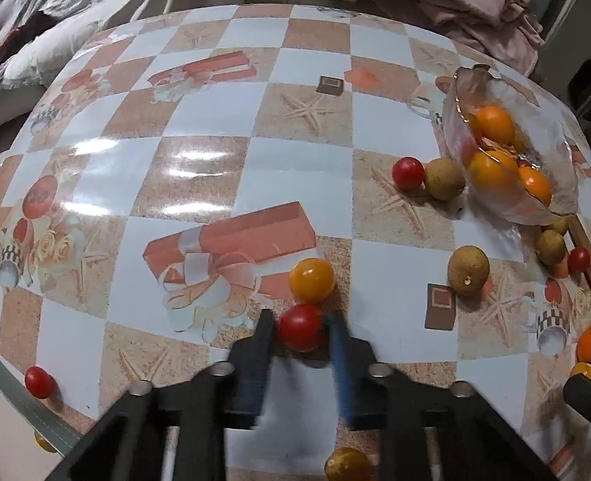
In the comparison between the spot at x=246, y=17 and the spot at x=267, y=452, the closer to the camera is the spot at x=267, y=452.
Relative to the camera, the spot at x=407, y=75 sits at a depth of 203 millimetres.
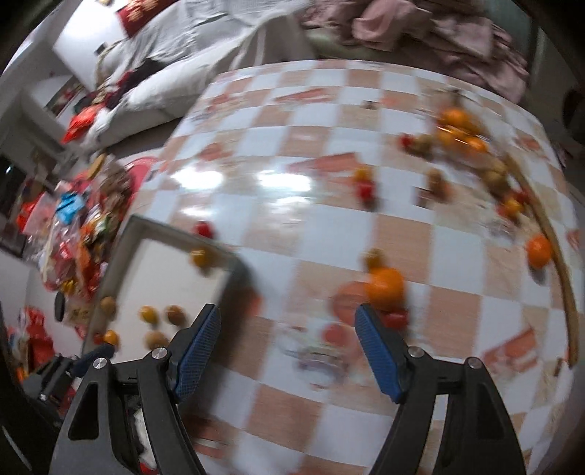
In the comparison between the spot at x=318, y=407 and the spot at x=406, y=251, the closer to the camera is the spot at x=318, y=407.
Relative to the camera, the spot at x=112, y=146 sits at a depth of 1742 millimetres.
